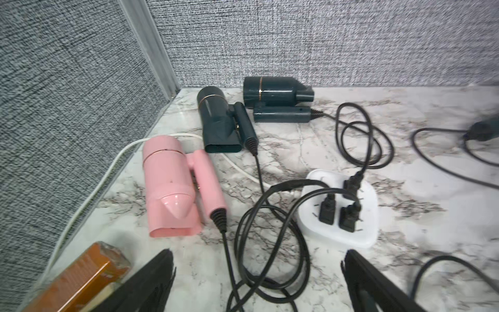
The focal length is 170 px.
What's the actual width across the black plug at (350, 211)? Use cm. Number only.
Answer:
2.1
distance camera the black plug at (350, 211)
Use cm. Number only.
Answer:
19.7
